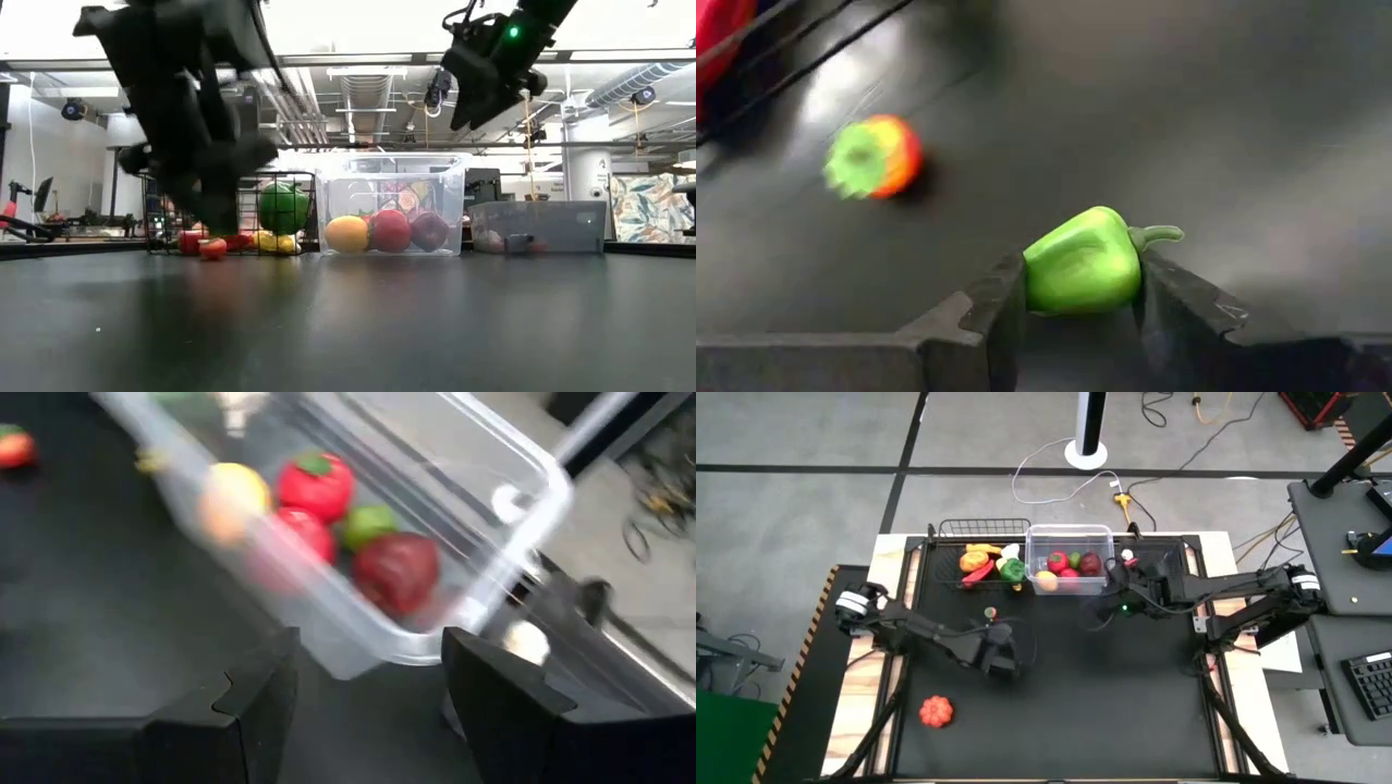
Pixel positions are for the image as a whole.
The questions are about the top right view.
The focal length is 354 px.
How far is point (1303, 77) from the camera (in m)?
0.145
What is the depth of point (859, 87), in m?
0.179
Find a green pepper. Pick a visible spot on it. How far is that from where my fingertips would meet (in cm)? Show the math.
Where the fingertips would meet: pixel (1080, 260), depth ≈ 11.0 cm
Green pepper: pixel (1076, 256), depth ≈ 9.0 cm
Forward = object depth - fingertip depth = 9.0 - 11.0 = -2.0 cm
Right of the fingertips ≈ -0.3 cm
Down from the fingertips ≈ -0.5 cm
Straight-line distance = √(forward² + right² + down²) = √((-2.0)² + (-0.3)² + (-0.5)²) = 2.1 cm
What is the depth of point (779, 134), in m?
0.180
